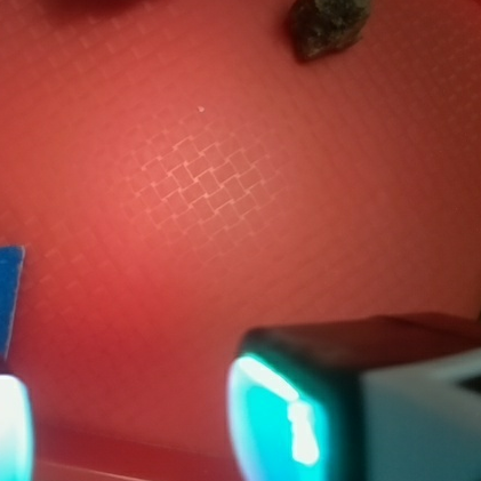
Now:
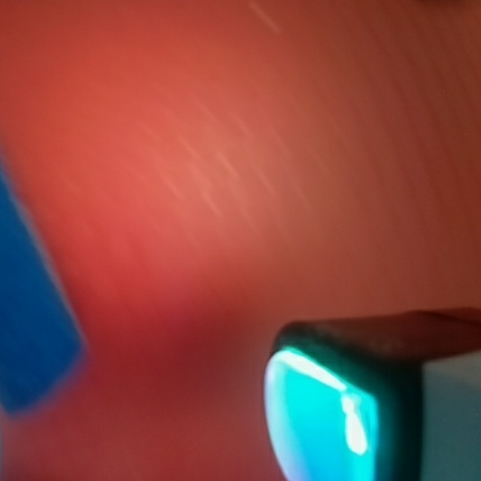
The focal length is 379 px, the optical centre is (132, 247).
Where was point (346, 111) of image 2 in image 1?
[255, 154]
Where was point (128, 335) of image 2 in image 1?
[142, 327]
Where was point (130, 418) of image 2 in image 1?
[154, 382]
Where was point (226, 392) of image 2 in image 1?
[214, 352]
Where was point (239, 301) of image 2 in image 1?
[209, 291]
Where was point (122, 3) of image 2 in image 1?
[96, 114]
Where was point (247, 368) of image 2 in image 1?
[224, 334]
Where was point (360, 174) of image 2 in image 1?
[272, 193]
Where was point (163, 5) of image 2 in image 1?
[123, 109]
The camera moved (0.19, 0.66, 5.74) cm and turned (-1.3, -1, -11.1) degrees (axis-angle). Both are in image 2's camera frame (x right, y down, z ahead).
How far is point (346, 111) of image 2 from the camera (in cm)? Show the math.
In image 1: (255, 154)
Lens distortion: too large to triangulate
Estimated depth ≈ 10.7 cm
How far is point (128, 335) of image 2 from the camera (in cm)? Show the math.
In image 1: (142, 327)
Lens distortion: small
With the camera's turn undone = (142, 327) rotated by (1.3, 1, 11.1) degrees = (134, 319)
Shift in y = 319 − 335 = -16 px
Pixels from centre = 319 − 247 = 72 px
Depth = (focal length × move down − pixels from centre × move ahead) / shift = (379 × 0.66 − 72 × 5.74) / (-16) = (250.14 − 413.28) / (-16) = -163.14 / (-16) = 10.2 cm
